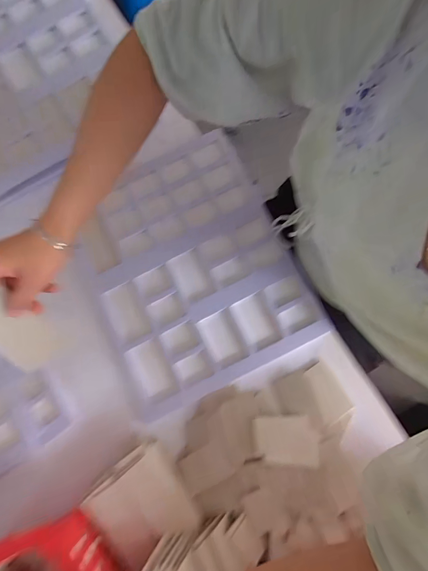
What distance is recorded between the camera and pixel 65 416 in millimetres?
539

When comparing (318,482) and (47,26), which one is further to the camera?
(47,26)

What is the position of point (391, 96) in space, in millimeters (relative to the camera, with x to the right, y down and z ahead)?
(128, -136, 232)

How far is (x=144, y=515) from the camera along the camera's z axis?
0.474 m

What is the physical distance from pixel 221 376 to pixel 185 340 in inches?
3.35

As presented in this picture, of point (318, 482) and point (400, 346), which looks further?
point (318, 482)

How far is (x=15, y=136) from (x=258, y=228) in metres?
0.464

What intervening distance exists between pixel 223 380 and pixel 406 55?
0.461m

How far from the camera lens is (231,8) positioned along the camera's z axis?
0.249 meters

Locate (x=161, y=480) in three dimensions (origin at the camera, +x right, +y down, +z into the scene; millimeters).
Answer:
(-82, 306, 505)

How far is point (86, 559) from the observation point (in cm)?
40.6

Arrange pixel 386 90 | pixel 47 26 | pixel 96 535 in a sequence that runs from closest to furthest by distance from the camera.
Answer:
pixel 386 90 < pixel 96 535 < pixel 47 26

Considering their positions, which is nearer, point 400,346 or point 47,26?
point 400,346

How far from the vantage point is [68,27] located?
1.945ft

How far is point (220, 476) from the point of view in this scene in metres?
0.491

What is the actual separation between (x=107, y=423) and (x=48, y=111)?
1.808ft

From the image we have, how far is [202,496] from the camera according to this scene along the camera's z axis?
1.610 feet

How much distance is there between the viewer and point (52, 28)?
0.591 meters

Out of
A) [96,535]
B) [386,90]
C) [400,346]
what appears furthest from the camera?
[96,535]

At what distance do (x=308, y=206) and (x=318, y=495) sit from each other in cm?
41.5

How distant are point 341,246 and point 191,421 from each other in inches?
14.37

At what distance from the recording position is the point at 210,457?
19.84 inches

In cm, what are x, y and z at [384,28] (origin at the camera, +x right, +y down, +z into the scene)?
(10.6, -16.0, 20.1)
